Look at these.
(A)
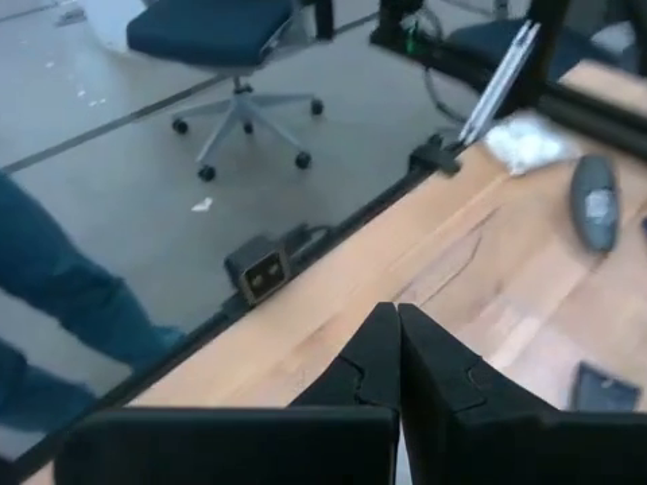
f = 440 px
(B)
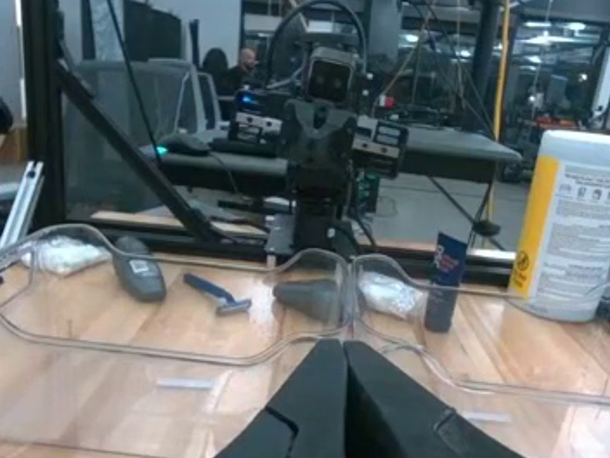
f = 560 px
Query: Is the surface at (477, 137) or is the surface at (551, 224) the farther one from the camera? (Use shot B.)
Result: the surface at (477, 137)
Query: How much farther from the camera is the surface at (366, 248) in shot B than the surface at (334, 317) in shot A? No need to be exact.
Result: 43 cm
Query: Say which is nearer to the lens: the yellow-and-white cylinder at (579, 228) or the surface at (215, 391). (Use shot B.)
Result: the surface at (215, 391)
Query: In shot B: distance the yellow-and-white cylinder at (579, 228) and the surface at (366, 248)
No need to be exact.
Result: approx. 29 cm
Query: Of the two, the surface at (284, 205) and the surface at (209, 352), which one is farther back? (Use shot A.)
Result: the surface at (284, 205)
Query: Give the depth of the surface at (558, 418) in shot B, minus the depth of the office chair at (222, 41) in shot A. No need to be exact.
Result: -99 cm
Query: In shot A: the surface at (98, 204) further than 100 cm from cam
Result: yes
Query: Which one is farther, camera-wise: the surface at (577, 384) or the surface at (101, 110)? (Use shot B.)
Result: the surface at (101, 110)
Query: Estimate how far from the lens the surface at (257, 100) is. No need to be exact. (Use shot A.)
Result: approx. 196 cm
